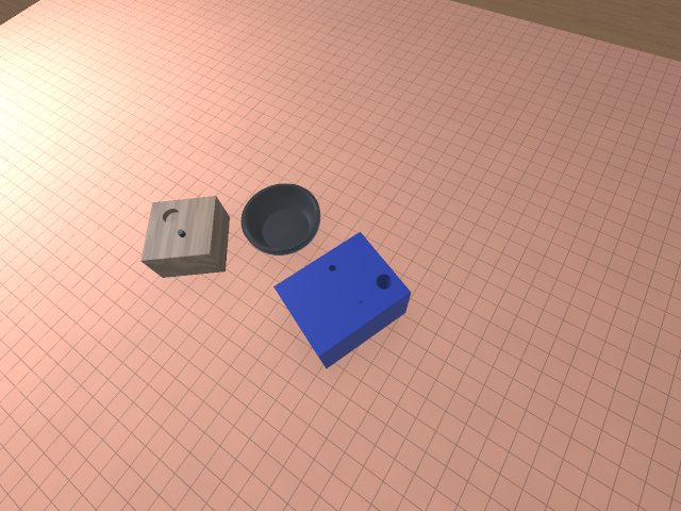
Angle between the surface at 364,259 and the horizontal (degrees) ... 0 deg
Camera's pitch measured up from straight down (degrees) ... 27 deg
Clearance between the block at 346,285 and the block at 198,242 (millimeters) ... 99 mm
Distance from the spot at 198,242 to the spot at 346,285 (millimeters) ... 193 mm
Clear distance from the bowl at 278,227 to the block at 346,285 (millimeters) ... 43 mm
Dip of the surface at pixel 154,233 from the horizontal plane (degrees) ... 0 deg
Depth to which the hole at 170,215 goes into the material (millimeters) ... 9 mm
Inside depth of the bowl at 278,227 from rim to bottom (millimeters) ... 32 mm
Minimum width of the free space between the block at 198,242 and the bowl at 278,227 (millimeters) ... 31 mm
